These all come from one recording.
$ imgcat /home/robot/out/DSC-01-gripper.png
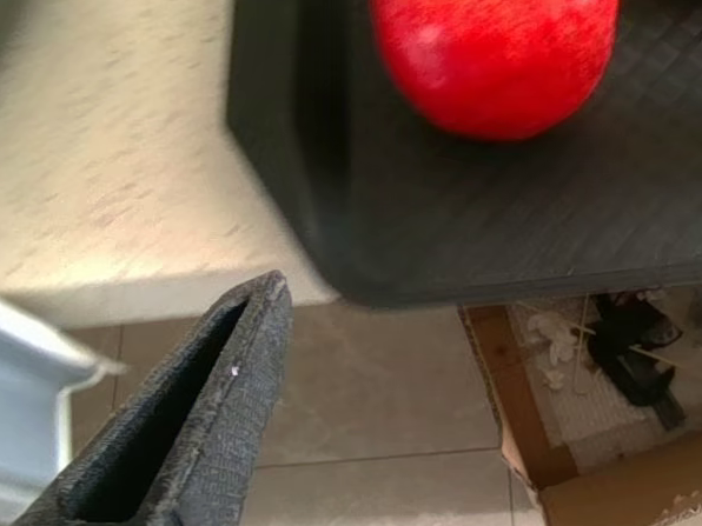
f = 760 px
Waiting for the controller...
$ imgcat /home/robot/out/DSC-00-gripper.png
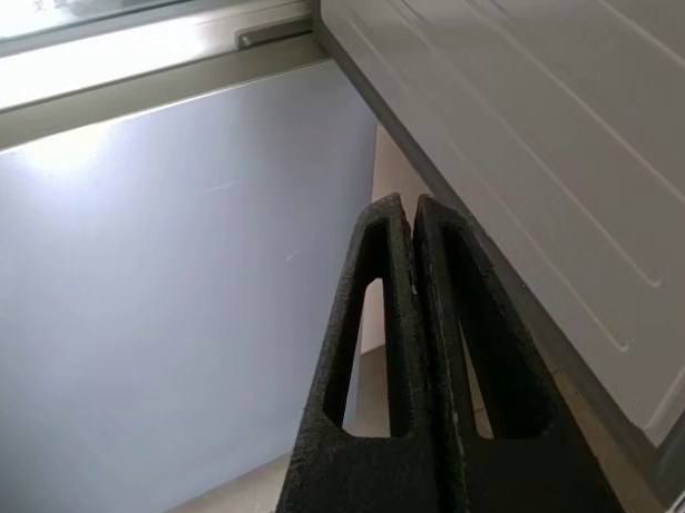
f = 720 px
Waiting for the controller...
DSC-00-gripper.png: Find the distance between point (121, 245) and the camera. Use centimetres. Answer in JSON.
{"value_cm": 77.2}
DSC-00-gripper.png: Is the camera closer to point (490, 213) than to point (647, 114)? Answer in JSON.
{"value": false}
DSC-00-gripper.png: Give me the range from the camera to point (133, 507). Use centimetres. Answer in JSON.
{"value_cm": 112.6}
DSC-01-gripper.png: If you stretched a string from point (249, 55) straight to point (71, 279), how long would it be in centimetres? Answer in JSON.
{"value_cm": 11.6}
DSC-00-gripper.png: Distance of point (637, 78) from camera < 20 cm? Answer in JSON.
{"value": false}
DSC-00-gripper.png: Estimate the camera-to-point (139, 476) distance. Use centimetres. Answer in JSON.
{"value_cm": 107.7}
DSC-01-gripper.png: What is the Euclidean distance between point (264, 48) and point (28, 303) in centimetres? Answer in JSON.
{"value_cm": 14.3}
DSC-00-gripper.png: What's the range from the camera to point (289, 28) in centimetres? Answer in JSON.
{"value_cm": 76.9}
